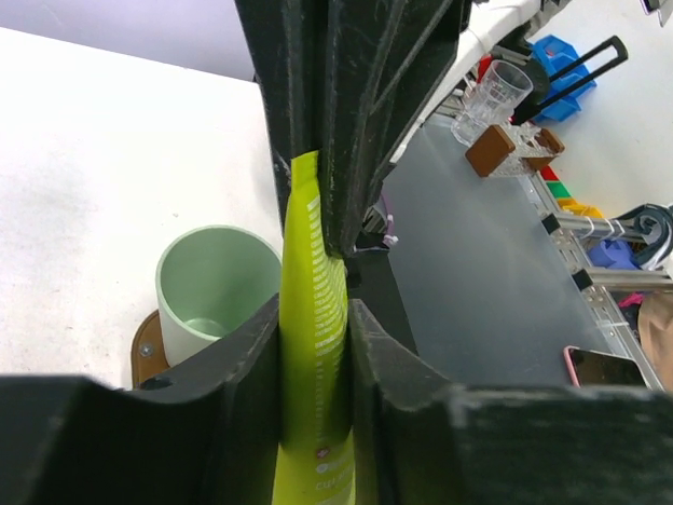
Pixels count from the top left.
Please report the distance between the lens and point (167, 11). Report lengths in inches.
roughly 23 in

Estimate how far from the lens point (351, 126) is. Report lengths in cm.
roughly 10 cm

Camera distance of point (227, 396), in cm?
roughly 7 cm

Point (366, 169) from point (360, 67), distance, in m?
roughly 0.03 m

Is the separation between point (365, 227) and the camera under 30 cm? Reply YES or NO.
NO

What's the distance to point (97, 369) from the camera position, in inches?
roughly 14 in

